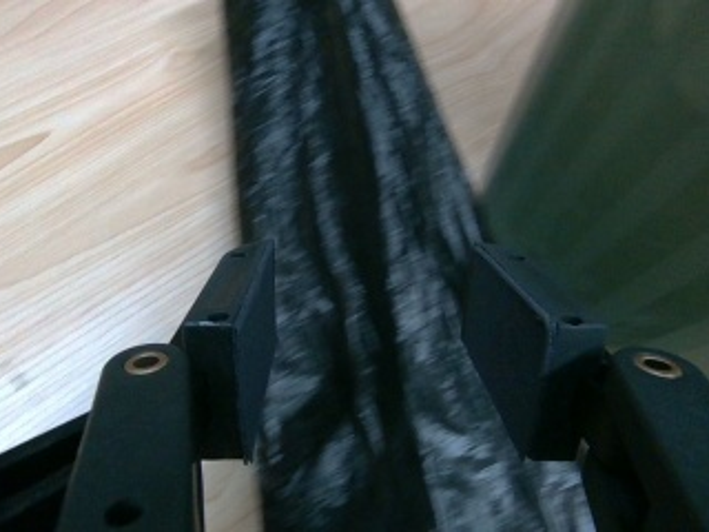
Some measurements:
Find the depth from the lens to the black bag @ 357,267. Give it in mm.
Approximately 175 mm.
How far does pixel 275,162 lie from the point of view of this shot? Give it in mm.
It's 163 mm away.
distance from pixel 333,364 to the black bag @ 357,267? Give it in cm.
That's roughly 3.6 cm.
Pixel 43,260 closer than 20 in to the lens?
yep
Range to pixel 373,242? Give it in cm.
Roughly 18.4 cm.
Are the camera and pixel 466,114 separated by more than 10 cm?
yep
